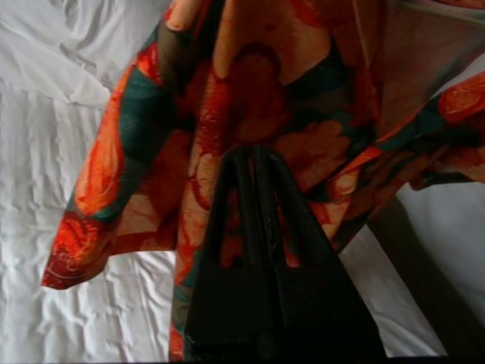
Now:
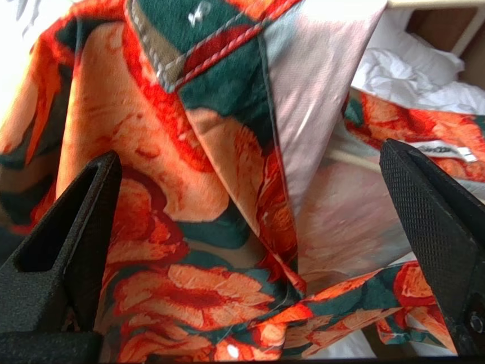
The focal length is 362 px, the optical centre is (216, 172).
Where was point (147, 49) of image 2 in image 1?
out of view
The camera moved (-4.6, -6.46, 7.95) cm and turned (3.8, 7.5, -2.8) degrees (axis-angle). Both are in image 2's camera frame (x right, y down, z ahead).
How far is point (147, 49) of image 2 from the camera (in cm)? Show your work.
Match in image 1: out of view, so can't triangulate
Estimated depth: about 10.9 cm
